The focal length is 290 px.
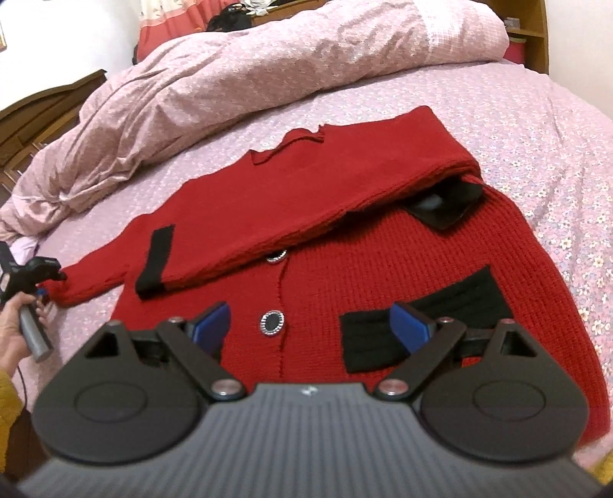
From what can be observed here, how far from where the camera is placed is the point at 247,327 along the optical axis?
0.21 meters

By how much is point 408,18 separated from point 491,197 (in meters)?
0.57

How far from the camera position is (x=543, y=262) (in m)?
0.15

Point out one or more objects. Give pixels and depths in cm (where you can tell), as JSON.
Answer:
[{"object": "button", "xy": [272, 322], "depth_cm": 20.9}, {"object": "flowered bedsheet", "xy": [556, 153]}, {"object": "red knit cardigan", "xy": [383, 268], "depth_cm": 21.1}]

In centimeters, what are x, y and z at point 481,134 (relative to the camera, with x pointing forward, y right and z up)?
(31.5, 23.1, 13.7)

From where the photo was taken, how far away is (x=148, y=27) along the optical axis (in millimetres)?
1693

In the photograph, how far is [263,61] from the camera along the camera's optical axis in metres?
0.51

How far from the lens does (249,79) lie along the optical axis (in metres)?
0.53

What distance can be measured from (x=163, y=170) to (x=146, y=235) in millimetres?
272

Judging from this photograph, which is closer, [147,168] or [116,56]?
[147,168]

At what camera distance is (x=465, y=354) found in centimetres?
7.9

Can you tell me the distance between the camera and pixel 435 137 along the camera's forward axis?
11.24 inches

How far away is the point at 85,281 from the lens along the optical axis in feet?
1.16

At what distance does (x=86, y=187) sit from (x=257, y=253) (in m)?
0.68

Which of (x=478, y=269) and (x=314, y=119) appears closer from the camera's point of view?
(x=478, y=269)

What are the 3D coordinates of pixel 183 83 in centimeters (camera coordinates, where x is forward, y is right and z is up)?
(53.8, -29.2, 35.2)

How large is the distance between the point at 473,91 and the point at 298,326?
494mm
